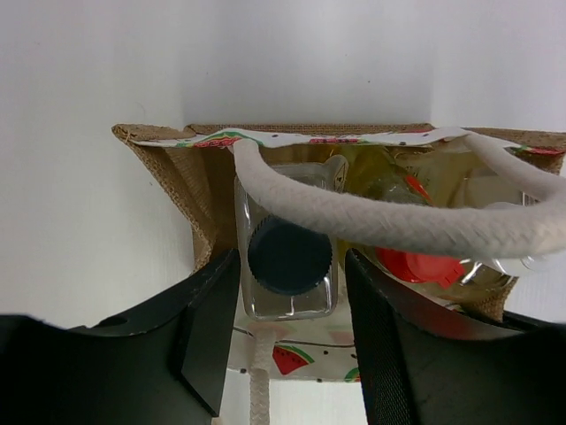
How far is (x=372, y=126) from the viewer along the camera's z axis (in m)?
0.308

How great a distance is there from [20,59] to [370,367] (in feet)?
1.175

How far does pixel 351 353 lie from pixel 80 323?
26.2 cm

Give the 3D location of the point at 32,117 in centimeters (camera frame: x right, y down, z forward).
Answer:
(-22.1, -8.3, 29.6)

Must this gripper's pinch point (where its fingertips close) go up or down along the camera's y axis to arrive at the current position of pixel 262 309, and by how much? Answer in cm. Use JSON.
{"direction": "down", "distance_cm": 2.6}

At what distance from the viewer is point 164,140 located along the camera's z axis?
16.5cm

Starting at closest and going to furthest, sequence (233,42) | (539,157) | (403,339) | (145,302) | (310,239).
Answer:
1. (403,339)
2. (145,302)
3. (310,239)
4. (539,157)
5. (233,42)

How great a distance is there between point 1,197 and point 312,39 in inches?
12.17

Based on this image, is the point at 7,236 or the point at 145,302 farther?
the point at 7,236

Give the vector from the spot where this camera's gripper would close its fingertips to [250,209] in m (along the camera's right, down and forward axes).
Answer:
(-0.017, -0.021, 0.006)

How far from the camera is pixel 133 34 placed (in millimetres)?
290

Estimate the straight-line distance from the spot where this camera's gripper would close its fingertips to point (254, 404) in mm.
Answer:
86

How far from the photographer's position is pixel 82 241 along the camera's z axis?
1.030ft

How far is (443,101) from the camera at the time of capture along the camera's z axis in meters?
0.309

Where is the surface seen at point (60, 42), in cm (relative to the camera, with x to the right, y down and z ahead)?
(-19.1, -14.4, 28.8)

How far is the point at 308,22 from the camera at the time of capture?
294 mm

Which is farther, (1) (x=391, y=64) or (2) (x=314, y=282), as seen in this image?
(1) (x=391, y=64)

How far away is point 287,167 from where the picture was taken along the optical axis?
0.518ft

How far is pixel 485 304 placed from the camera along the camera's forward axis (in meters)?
0.193

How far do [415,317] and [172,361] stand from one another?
53 mm

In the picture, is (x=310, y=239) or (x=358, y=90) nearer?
(x=310, y=239)

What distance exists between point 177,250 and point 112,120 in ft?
0.416

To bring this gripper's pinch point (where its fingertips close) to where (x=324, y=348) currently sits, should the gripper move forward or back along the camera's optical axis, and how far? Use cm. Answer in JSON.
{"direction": "forward", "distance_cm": 6.9}

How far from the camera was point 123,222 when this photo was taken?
1.028ft

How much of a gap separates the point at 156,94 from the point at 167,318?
26.8 centimetres

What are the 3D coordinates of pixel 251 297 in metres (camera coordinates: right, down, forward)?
(-0.017, 0.039, 0.161)

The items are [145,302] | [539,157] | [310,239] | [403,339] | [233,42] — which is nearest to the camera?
[403,339]
